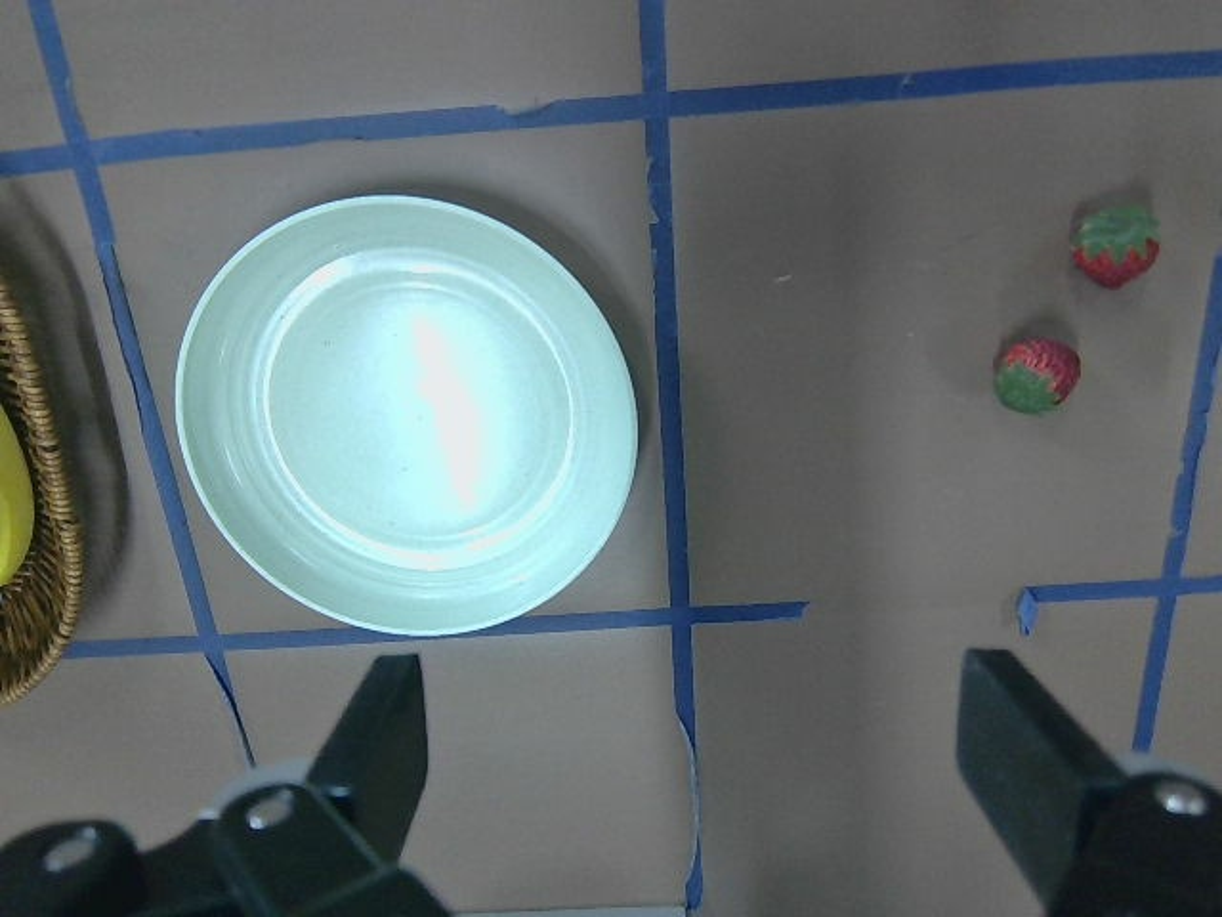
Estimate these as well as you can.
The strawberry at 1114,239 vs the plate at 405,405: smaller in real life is the strawberry.
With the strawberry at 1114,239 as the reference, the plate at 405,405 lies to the left in the picture.
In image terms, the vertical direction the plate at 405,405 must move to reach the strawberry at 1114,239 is up.
